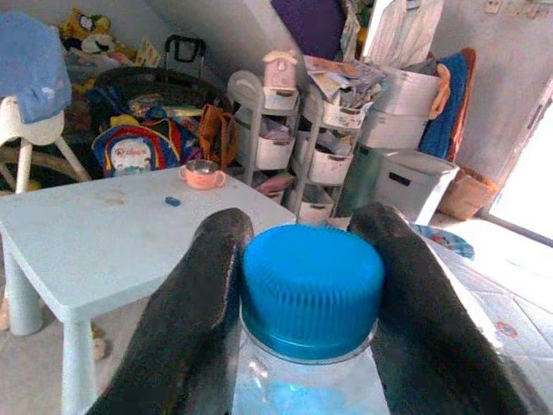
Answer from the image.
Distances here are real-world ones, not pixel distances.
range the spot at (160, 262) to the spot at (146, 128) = 72cm.
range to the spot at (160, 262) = 81cm.
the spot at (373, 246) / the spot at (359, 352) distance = 2cm.
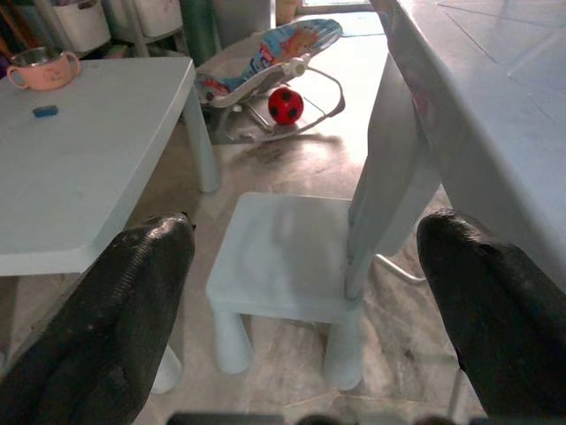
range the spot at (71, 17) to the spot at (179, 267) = 154cm.
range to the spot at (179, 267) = 9cm.
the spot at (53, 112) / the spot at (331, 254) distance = 68cm.
